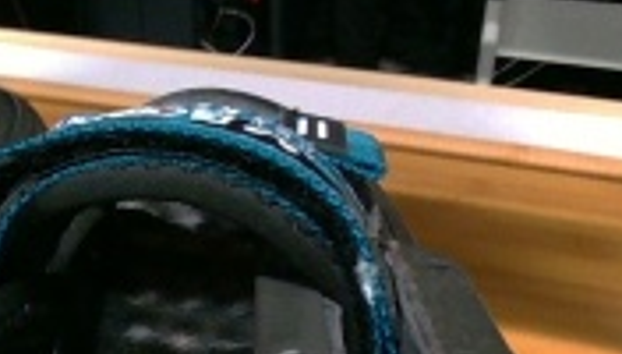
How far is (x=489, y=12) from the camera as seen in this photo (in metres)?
1.905

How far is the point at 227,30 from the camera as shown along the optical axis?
2.066 meters

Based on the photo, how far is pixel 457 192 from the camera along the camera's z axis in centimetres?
38.0

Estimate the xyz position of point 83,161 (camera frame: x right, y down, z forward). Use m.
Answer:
(-0.027, -0.002, 0.091)

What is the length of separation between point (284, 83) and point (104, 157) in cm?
45.7

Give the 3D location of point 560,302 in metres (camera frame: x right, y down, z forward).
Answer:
(0.097, 0.050, 0.302)

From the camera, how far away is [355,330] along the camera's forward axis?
85mm

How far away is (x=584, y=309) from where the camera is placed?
0.299 meters

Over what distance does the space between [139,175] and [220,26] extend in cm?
202.2

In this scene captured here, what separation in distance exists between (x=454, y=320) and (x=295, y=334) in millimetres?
17

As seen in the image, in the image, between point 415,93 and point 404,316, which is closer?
point 404,316

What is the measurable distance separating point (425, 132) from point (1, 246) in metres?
0.359

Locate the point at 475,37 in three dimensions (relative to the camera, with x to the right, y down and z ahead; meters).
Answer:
(0.486, -0.411, 2.365)

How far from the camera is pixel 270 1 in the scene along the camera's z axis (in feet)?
5.454

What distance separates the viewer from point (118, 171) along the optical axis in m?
0.089

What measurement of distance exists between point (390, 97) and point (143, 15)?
1.310 meters

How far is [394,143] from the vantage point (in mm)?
422

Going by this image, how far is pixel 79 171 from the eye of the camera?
9.0cm
